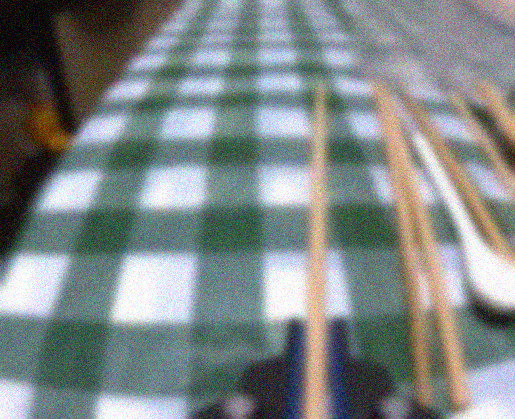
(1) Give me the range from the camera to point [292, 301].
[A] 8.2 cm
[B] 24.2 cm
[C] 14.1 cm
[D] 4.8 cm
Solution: C
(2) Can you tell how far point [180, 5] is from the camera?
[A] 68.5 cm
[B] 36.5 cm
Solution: A
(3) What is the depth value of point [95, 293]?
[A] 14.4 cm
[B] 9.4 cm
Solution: A
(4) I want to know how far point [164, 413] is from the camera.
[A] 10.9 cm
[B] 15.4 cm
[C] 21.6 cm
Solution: A
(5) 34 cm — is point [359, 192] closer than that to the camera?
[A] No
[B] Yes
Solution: B
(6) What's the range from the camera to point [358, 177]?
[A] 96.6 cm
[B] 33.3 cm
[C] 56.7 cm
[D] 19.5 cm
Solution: D
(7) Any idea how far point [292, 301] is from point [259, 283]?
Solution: 1.5 cm.
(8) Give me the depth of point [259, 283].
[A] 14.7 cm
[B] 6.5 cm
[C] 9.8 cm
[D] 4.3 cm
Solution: A
